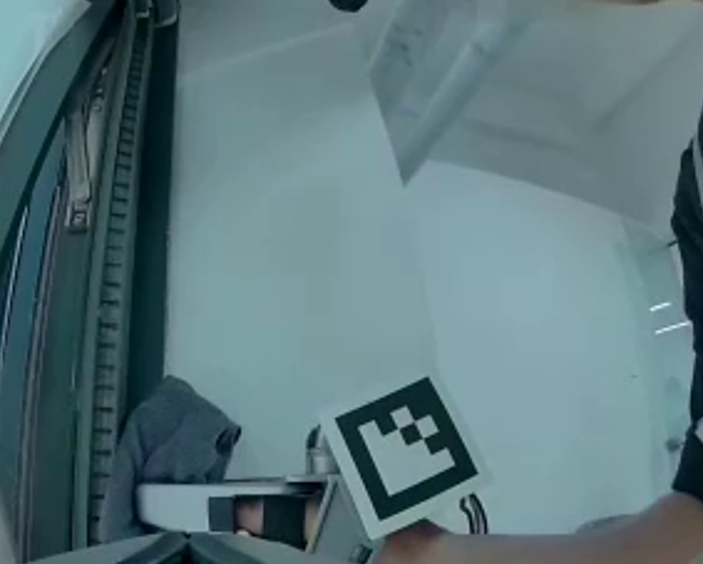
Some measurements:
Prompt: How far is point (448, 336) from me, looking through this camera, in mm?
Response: 1553

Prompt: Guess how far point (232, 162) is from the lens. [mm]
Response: 388

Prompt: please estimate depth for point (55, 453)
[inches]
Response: 7.2

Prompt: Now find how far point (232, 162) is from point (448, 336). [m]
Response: 1.311

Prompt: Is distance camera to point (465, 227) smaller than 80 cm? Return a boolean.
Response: false

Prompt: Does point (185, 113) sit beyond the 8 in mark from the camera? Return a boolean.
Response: true

